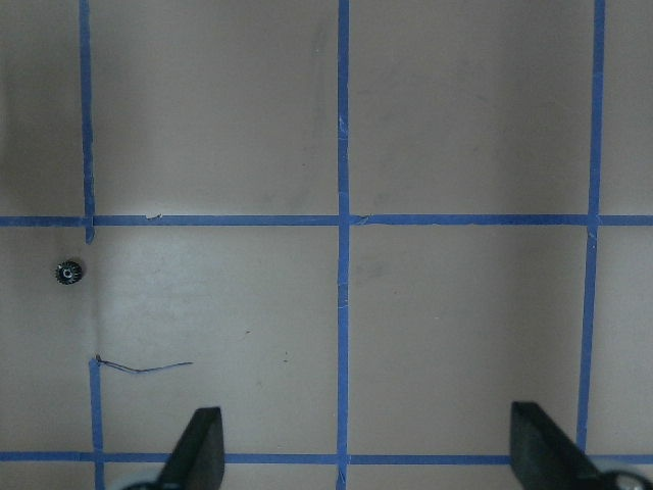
How far laterally do the gripper fingers have to travel to be aligned with the small black toothed bearing gear near (x=68, y=273)? Use m. Round it.
=> That's 0.26 m left.
How far is the small black toothed bearing gear near (x=68, y=273) from me, looking through this camera? Use m. Round it.
=> The small black toothed bearing gear near (x=68, y=273) sits about 0.46 m away.
